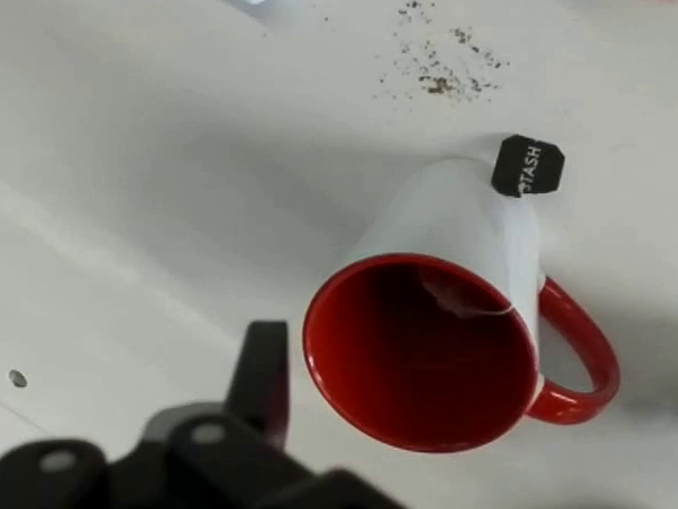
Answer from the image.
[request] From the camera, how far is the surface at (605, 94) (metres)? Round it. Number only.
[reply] 0.34
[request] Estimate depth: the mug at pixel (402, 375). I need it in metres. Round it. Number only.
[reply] 0.34
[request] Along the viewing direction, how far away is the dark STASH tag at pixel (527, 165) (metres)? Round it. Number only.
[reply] 0.36
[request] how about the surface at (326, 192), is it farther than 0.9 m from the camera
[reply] No.
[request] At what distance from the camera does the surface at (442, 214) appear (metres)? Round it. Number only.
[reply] 0.32
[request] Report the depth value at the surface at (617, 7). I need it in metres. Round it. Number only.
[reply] 0.33
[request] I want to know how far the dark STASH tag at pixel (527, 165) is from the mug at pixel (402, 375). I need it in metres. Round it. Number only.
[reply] 0.11
